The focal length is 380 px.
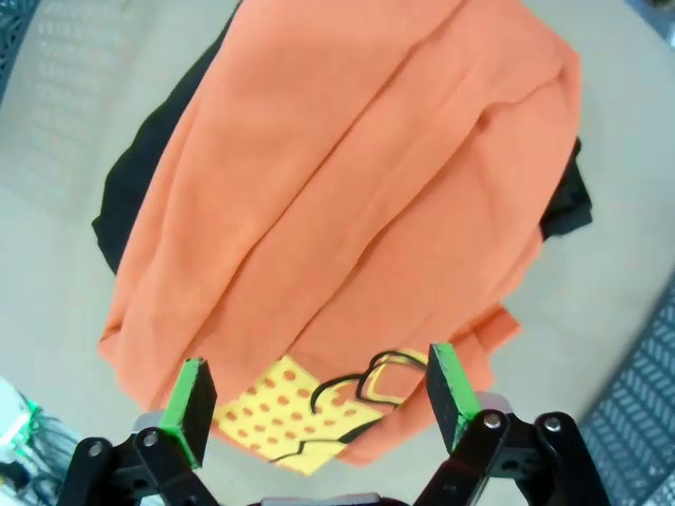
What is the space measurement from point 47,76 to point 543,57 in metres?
0.34

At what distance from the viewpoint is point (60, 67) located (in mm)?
214

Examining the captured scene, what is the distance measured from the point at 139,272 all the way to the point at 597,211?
0.30 meters

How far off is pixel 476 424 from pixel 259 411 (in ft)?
0.43

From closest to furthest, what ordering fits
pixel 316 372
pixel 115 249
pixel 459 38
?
1. pixel 459 38
2. pixel 316 372
3. pixel 115 249

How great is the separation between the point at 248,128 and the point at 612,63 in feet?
0.88

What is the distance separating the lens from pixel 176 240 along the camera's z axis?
157 millimetres

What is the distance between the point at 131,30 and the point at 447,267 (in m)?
0.26

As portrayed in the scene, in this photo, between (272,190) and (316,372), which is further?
(316,372)

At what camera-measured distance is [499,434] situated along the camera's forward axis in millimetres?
85

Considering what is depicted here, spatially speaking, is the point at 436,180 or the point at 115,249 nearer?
the point at 436,180

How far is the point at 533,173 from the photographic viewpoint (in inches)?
6.22

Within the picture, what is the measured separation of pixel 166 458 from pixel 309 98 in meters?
0.14

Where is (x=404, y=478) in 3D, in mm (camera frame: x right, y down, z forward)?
(64, 204, 320)

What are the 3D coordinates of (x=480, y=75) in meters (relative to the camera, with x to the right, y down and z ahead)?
(0.061, -0.079, 0.141)

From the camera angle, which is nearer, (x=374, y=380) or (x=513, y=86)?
(x=513, y=86)

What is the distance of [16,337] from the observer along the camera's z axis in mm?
289

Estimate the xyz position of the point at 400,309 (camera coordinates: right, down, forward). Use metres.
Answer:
(0.028, 0.021, 0.170)

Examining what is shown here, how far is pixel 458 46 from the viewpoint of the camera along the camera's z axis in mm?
140

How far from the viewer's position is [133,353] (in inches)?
6.61

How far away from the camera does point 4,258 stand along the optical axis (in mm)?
262

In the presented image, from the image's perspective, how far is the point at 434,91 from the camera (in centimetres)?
14.2

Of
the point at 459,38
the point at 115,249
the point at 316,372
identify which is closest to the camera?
the point at 459,38
